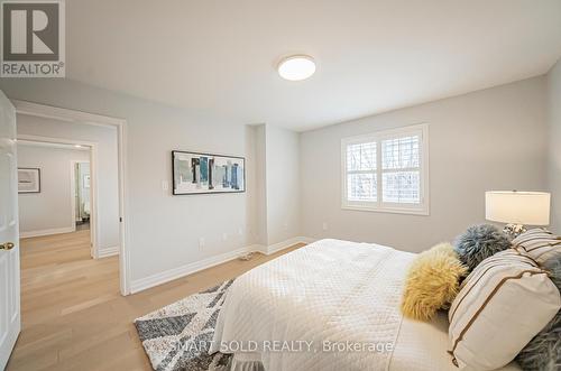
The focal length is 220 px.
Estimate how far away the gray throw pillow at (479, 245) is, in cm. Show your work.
Endpoints: (458, 256), (501, 229)
Physical span: about 28.1 cm
Apparent span = sqrt((501 - 458)^2 + (256 - 229)^2) = 51 px
Distance from the camera = focal length * physical span / apparent span = 220 * 28.1 / 51 = 121.2 cm
